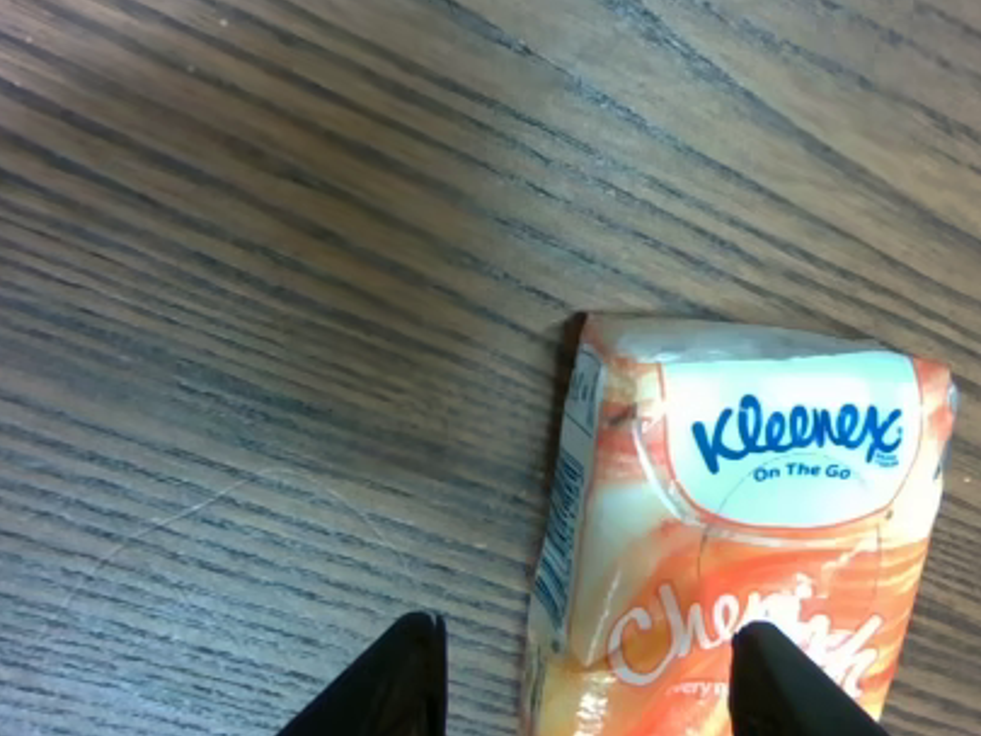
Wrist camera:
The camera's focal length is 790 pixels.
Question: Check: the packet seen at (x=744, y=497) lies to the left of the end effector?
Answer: no

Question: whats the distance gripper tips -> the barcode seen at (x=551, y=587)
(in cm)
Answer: 2.6

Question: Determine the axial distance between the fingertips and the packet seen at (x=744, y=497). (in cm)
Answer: 2.0

